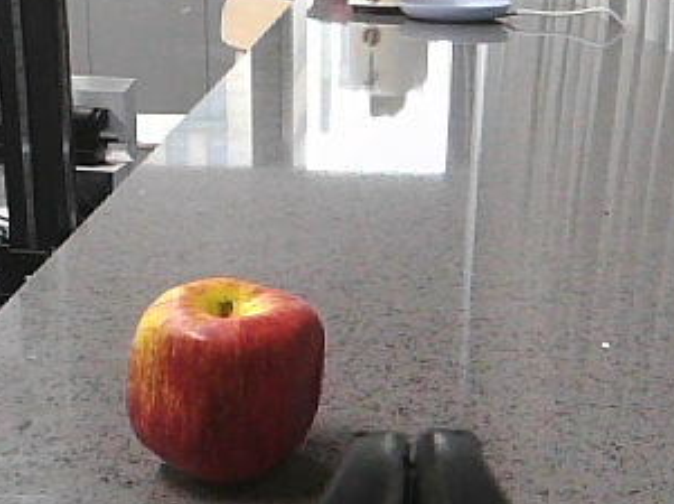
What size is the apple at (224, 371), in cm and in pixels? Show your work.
Real size: about 7.5 cm
Edge pixels: (209, 479), (238, 280)
Size in the image = sqrt((238 - 209)^2 + (479 - 280)^2) = 201 px
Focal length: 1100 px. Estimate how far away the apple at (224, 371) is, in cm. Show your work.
Distance from the camera = focal length * real size / size in the image = 1100 * 7.5 / 201 = 41.0 cm
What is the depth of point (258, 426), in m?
0.39
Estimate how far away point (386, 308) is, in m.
0.58
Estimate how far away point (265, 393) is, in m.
0.39
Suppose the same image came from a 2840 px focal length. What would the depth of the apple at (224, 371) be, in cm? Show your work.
Distance from the camera = focal length * real size / size in the image = 2840 * 7.5 / 201 = 106.0 cm
